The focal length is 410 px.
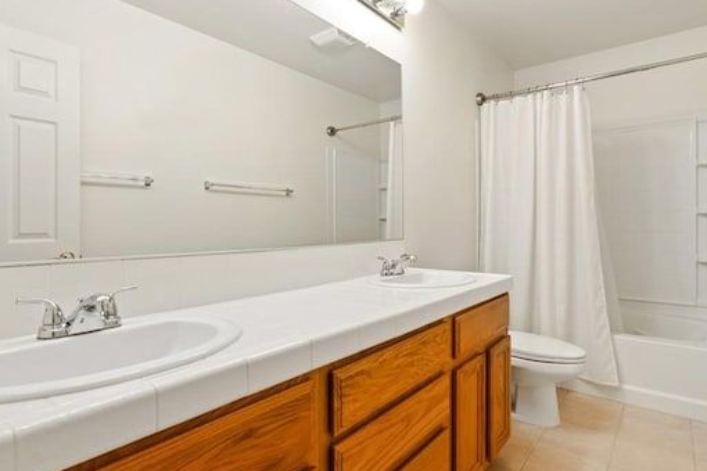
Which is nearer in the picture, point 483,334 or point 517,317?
point 483,334

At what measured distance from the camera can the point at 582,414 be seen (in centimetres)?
227

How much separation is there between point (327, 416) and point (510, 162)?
2.28 metres

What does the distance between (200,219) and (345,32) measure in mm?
1056

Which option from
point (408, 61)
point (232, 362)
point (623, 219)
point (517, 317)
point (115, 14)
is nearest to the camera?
point (232, 362)

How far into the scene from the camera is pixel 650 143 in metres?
2.99

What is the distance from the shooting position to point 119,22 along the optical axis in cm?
105

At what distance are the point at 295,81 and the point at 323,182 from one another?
16.0 inches

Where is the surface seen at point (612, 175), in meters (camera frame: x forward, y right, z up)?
(3.16, 2.01, 0.47)

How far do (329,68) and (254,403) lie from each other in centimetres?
138

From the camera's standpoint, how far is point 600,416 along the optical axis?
225cm

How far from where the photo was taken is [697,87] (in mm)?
2769

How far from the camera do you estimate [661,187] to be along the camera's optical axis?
298cm

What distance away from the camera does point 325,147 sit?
1.67 m

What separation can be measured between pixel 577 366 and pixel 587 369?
0.58 metres

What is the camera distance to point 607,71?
10.0ft

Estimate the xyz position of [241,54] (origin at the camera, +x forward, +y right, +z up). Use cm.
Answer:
(136, -38, 61)

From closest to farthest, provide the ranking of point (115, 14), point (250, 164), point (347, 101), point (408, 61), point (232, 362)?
point (232, 362)
point (115, 14)
point (250, 164)
point (347, 101)
point (408, 61)

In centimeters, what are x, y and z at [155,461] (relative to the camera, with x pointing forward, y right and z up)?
(59, -28, -32)

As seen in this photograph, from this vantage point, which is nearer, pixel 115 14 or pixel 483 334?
pixel 115 14

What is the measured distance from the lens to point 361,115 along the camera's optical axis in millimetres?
1831

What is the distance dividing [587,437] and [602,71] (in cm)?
259

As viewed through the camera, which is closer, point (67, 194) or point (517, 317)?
point (67, 194)
